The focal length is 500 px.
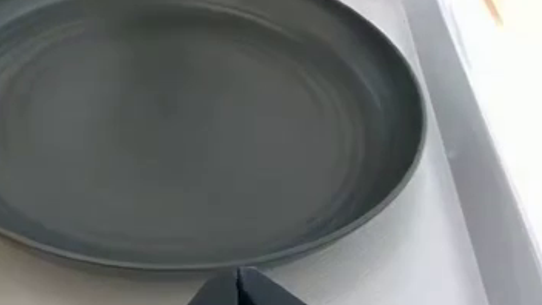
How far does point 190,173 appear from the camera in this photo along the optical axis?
0.234 metres

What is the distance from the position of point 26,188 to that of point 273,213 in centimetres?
11.0

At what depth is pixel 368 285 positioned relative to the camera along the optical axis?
21.6 centimetres

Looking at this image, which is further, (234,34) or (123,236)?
(234,34)

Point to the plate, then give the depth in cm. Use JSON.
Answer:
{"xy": [153, 105], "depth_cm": 26.5}

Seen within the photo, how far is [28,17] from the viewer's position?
0.279m

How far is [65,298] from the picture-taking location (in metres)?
0.181

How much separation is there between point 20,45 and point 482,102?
25.6 centimetres

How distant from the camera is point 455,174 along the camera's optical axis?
0.909 ft

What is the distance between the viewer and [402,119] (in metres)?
0.261

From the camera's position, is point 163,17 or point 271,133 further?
point 163,17

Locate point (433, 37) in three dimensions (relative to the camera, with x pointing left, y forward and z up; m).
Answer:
(-0.105, 0.361, 0.074)

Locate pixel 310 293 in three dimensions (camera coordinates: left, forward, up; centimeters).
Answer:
(-1.6, 20.7, -5.8)

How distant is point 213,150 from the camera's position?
24.9cm

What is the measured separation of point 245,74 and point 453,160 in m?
0.122

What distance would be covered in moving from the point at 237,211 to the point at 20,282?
3.80 inches

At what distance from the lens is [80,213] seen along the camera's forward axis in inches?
7.99

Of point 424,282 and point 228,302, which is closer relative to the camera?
point 228,302
